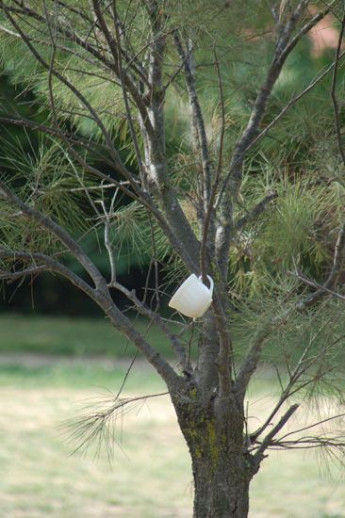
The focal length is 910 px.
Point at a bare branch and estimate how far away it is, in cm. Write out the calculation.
Position in the image: (273, 433)
Opposite edges: (254, 461), (295, 404)
Size in the image = √((295 - 254)² + (461 - 404)²) = 70 px
True size ≈ 14.8 cm
Depth = focal length × true size / size in the image = 910 × 14.8 / 70 = 192.4 cm
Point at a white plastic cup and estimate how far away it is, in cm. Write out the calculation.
Position in the image: (192, 297)
Opposite edges: (178, 311), (211, 279)
Size in the image = √((211 - 178)² + (311 - 279)²) = 46 px
True size ≈ 8.6 cm
Depth = focal length × true size / size in the image = 910 × 8.6 / 46 = 170.1 cm
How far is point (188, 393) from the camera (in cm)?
194.0
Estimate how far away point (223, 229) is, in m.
2.04
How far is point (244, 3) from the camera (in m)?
1.69
